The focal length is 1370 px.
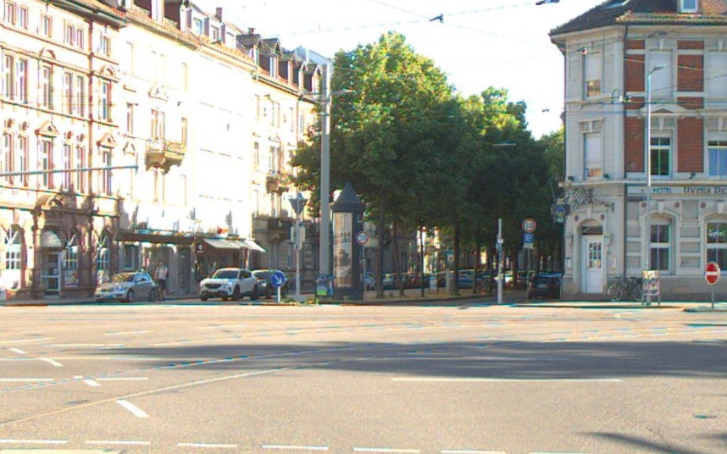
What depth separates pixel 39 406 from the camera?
13.2 meters

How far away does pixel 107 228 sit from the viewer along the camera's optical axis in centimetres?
7449

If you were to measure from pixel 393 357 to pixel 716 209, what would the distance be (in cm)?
4104

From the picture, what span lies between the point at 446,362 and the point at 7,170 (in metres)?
49.2

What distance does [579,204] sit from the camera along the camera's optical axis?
5948 centimetres

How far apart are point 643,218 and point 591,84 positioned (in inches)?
366

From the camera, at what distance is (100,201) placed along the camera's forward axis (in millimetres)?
73826

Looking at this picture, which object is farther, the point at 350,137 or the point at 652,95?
the point at 350,137

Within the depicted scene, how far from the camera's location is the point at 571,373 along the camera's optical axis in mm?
17944

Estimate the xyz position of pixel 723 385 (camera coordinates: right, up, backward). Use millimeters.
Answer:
(4314, -1819, -16459)

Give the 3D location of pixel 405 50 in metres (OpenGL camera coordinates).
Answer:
(2.15, 8.64, -70.46)

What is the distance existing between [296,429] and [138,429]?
1.35 meters

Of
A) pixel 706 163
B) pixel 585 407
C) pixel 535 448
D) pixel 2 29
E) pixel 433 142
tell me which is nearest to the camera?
pixel 535 448

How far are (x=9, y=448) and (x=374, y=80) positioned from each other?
5870 centimetres

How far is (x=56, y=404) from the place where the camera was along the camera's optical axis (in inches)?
527

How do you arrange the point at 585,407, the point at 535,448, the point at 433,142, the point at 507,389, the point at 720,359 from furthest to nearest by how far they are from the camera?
the point at 433,142, the point at 720,359, the point at 507,389, the point at 585,407, the point at 535,448

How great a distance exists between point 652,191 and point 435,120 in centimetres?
1418

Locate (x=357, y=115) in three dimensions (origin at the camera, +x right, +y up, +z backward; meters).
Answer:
(-0.29, 5.26, -67.85)

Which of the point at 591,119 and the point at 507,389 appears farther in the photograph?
the point at 591,119

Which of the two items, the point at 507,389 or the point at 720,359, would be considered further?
the point at 720,359

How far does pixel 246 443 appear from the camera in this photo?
10.8 m

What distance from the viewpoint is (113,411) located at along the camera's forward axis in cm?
1289

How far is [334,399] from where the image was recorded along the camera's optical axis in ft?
46.9
